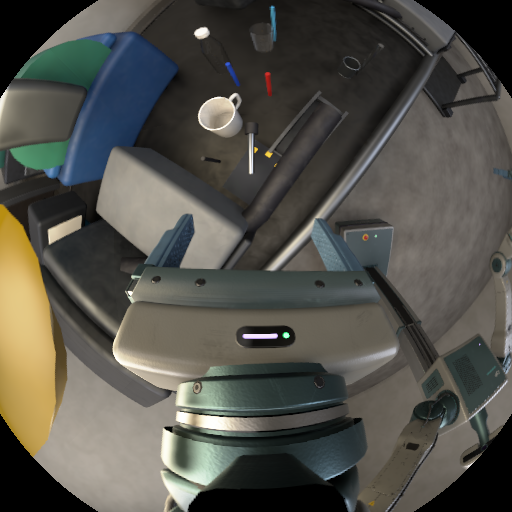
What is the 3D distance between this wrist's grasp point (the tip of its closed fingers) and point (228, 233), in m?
0.257

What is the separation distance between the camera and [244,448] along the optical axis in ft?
0.069

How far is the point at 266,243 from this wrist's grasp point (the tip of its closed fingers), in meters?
0.464

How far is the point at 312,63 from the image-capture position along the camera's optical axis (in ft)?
1.077

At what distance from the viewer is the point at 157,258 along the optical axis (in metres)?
0.100

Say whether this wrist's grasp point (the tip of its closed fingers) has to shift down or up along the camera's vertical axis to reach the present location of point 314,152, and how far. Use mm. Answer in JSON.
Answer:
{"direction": "up", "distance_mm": 228}

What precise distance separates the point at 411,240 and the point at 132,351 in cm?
205.1

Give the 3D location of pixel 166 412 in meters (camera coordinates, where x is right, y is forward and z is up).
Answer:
(-1.347, 1.762, -2.356)

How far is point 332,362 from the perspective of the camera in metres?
0.047

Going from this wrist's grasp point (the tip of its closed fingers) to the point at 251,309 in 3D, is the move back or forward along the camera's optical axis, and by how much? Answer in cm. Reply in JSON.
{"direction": "back", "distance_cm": 9.8}

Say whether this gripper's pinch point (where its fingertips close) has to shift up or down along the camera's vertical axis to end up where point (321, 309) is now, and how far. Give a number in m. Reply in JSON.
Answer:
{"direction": "down", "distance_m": 0.049}

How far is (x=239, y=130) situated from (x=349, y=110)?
1.200 feet

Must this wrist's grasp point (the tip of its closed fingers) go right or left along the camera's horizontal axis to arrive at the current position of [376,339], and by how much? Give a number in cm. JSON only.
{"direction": "right", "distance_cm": 4.6}

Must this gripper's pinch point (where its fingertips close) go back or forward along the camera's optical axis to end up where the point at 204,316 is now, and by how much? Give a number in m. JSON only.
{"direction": "back", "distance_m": 0.103}

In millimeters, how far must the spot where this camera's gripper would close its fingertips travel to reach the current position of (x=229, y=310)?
111

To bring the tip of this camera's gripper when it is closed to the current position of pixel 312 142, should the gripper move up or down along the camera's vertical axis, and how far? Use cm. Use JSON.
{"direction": "up", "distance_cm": 24.2}

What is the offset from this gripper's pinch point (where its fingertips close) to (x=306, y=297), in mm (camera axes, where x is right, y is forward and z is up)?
(22, -93, -45)

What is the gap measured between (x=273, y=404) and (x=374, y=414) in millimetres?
4451

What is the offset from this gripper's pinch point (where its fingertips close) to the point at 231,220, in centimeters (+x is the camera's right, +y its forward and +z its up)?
(-5.6, 25.6, 5.5)

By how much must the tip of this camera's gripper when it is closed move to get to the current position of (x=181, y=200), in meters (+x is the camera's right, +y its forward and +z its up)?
(-0.173, 0.225, 0.101)
